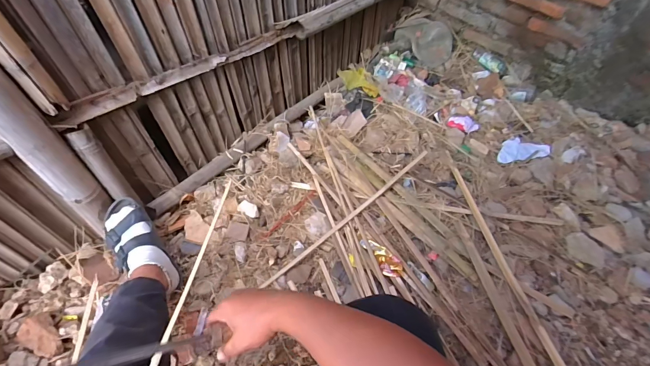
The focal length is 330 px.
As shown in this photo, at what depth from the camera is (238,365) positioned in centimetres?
77.6

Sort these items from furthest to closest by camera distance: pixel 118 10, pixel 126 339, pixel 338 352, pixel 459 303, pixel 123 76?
pixel 459 303 → pixel 123 76 → pixel 118 10 → pixel 126 339 → pixel 338 352

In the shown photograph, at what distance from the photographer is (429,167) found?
3.717 ft

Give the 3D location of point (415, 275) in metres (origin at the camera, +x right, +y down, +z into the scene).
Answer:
(0.241, 0.247, 0.888)

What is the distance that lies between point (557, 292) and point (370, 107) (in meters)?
0.835

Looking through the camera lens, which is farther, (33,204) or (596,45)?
(596,45)

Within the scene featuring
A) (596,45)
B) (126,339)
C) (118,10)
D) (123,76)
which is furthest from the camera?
(596,45)

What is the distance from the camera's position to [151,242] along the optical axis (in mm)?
805

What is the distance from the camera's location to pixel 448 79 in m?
1.417

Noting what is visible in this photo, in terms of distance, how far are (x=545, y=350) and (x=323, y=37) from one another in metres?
1.130

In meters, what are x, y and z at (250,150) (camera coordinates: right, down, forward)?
(-0.242, -0.105, 1.084)

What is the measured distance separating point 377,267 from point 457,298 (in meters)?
0.221

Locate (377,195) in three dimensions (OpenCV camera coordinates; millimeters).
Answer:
(157, 38, 989)

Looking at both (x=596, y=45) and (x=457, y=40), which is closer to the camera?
(x=596, y=45)

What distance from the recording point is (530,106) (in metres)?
1.293

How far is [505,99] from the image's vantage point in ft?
4.365

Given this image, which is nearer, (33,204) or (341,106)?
(33,204)

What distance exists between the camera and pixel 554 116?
1.296 m

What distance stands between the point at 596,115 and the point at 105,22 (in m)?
1.654

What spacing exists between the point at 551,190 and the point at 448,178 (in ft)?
1.054

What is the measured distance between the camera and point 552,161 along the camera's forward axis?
1115 mm

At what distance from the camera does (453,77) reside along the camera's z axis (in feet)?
4.663

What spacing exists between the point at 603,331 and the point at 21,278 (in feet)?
4.726
